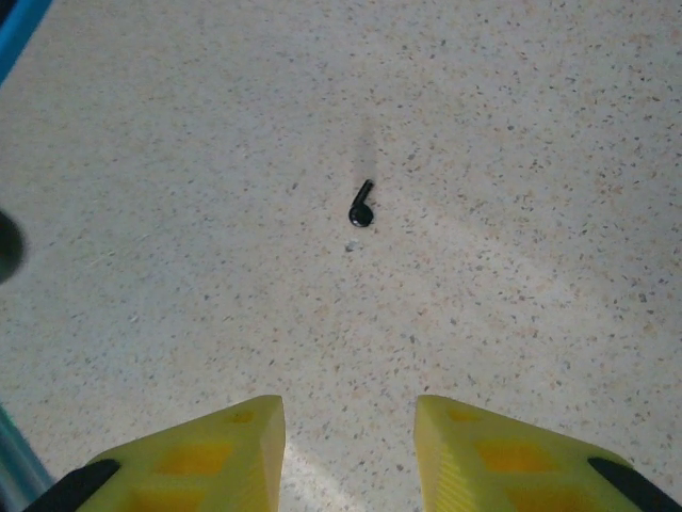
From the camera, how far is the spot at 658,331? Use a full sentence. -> The spot at 658,331 has a depth from the camera of 21.2 cm.
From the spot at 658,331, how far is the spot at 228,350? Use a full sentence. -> The estimated distance from the spot at 228,350 to the spot at 658,331 is 25.8 cm.
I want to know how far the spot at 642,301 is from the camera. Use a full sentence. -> The camera sees the spot at 642,301 at a depth of 21.7 cm.
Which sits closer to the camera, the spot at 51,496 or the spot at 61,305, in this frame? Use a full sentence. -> Between the spot at 51,496 and the spot at 61,305, the one closer to the camera is the spot at 51,496.
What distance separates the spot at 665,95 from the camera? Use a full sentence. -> The image puts the spot at 665,95 at a depth of 23.1 cm.
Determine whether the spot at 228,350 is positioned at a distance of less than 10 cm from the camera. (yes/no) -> No.
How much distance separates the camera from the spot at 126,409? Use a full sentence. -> The camera sees the spot at 126,409 at a depth of 31.6 cm.
